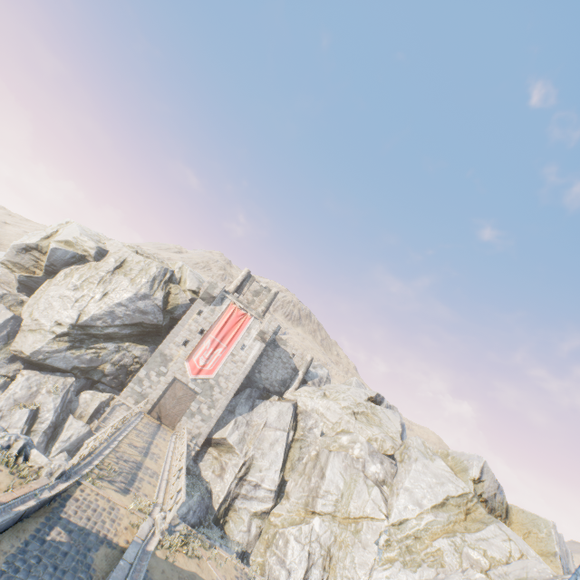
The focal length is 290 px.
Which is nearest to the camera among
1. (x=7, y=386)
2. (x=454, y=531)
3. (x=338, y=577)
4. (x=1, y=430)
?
(x=1, y=430)

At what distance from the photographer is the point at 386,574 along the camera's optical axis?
18.8 metres

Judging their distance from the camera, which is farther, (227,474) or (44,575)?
(227,474)

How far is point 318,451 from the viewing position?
2884 cm

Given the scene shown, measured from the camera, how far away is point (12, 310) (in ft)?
90.6

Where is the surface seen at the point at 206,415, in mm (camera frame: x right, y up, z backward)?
(-8383, -12552, -29000)

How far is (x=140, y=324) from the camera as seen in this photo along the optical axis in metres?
30.2

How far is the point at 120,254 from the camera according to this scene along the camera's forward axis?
33.8 m

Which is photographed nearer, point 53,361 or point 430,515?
point 430,515

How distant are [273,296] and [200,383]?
48.6 feet

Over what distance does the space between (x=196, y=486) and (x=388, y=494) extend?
16441 mm

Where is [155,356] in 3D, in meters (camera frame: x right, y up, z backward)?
(-13.40, -6.63, -28.88)

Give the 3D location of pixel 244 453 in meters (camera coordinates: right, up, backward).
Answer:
(-4.46, -15.95, -28.28)

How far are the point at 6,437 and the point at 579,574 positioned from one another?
609 inches

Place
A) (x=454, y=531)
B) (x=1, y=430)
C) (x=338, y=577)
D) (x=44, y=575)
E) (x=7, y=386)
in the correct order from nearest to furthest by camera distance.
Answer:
(x=44, y=575), (x=1, y=430), (x=338, y=577), (x=454, y=531), (x=7, y=386)

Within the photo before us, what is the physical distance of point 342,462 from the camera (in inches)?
1034

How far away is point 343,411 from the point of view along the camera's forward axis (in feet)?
105

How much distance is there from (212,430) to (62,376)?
47.9ft

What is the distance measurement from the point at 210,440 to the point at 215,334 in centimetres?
1048

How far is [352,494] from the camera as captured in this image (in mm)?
23859

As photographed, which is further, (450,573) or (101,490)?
(450,573)

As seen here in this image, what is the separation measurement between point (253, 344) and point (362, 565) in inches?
786

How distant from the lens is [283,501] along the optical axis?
25.7 meters
